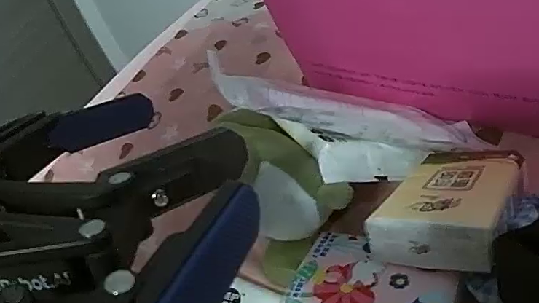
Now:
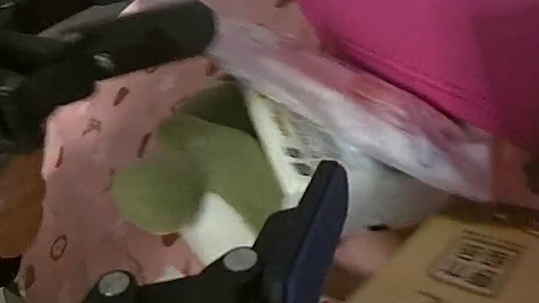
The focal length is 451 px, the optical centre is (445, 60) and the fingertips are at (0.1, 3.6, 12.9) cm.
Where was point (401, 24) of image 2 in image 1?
[376, 43]
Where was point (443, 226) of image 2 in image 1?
[426, 168]
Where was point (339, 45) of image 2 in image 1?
[322, 74]
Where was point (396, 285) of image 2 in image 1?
[405, 196]
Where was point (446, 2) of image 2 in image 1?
[408, 19]
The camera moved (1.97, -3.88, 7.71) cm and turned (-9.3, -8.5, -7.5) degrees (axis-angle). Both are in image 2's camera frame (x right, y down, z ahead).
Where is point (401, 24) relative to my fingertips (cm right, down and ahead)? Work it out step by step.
Same point in image 1: (376, 43)
Lens distortion: small
With the camera's turn undone = (376, 43) rotated by (9.3, 8.5, 7.5) degrees = (450, -35)
Shift in y = -35 − 24 = -59 px
Pixels from centre = -35 − 60 = -95 px
Depth = (focal length × move down − pixels from centre × move ahead) / shift = (451 × (-3.88) − (-95) × 7.71) / (-59) = (-1749.88 − (-732.45)) / (-59) = -1017.43 / (-59) = 17.2 cm
Right of the camera = (x − centre x) × depth / focal length = (401 − 445) × 17.2 / 451 = -1.7 cm
Down from the camera = (y − centre y) × depth / focal length = (24 − 60) × 17.2 / 451 = -1.4 cm
From the fingertips = (right, down, depth) − fingertips = (-1.7, -1.4, 17.2) − (0.1, 3.6, 12.9) = (-1.8, -5.0, 4.3) cm
If I closed now, would that point be between the fingertips? no
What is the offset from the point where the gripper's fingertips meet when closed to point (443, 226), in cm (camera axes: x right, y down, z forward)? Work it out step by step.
Same point in image 1: (426, 168)
Lens distortion: small
With the camera's turn undone = (426, 168) rotated by (9.3, 8.5, 7.5) degrees = (484, 94)
Shift in y = 94 − 226 = -132 px
Pixels from centre = 94 − 60 = 34 px
Depth = (focal length × move down − pixels from centre × move ahead) / shift = (451 × (-3.88) − 34 × 7.71) / (-132) = (-1749.88 − 262.14) / (-132) = -2012.02 / (-132) = 15.2 cm
Right of the camera ≈ -0.1 cm
Down from the camera ≈ 5.9 cm
From the fingertips = (right, down, depth) − fingertips = (-0.1, 5.9, 15.2) − (0.1, 3.6, 12.9) = (-0.2, 2.3, 2.3) cm
If I closed now, would that point be between the fingertips? no
